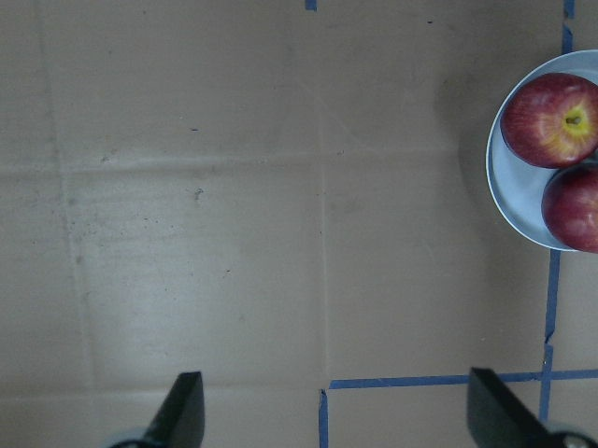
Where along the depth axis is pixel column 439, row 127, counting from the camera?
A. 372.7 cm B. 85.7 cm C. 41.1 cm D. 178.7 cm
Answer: C
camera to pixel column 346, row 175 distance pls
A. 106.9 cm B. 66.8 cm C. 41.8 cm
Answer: C
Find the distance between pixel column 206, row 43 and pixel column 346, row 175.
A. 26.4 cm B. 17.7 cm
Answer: B
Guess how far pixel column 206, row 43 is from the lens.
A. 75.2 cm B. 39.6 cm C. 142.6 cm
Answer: B
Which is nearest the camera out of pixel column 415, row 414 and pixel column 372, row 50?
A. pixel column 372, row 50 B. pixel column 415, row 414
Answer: A
